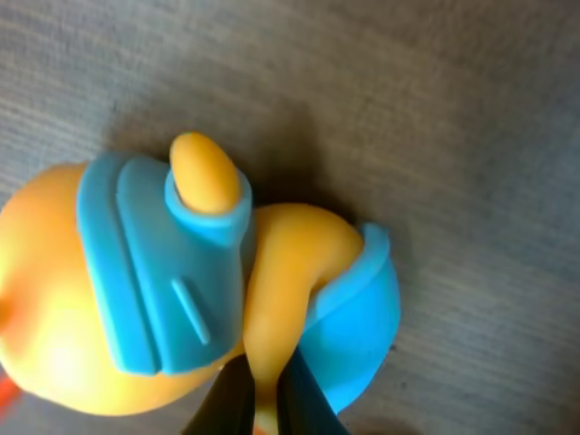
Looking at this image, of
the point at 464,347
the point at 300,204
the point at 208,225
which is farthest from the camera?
the point at 464,347

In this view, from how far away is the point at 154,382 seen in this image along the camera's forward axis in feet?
0.257

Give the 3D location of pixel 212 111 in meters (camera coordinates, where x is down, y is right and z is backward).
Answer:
(-0.026, -0.019, -0.095)

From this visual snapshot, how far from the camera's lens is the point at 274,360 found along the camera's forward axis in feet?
0.246

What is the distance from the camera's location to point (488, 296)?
0.371 feet

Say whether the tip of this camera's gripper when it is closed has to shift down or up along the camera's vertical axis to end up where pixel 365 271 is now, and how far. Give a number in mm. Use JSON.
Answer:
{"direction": "up", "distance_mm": 22}

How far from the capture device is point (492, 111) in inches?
3.47

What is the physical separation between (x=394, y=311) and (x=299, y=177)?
4.1cm

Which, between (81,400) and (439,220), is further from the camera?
(439,220)

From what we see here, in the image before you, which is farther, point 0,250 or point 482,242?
point 482,242

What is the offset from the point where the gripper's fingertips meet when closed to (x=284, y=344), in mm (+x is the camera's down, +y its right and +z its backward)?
(-9, 5, 18)

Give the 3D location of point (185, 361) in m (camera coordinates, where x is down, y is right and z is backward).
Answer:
(0.027, -0.019, -0.071)

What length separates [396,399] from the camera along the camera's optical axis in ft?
0.460

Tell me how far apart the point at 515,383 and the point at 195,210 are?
0.119 metres

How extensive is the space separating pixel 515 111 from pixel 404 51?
2.8 centimetres

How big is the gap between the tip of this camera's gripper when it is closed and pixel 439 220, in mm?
56

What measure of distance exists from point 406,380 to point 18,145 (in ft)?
0.463

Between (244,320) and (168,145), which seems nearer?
(244,320)

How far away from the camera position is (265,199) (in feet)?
0.346

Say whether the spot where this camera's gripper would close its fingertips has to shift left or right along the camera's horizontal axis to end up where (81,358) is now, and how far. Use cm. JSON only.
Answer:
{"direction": "left", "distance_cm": 3.6}

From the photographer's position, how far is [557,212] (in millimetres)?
98

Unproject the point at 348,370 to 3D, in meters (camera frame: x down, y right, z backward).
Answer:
(0.037, 0.014, -0.095)

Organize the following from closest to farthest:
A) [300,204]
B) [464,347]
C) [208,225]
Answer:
[208,225] → [300,204] → [464,347]

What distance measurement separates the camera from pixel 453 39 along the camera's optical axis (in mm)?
82

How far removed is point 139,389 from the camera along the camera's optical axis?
0.079 metres

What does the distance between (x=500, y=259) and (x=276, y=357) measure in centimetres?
6.9

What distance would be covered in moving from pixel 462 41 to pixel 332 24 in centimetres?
2.7
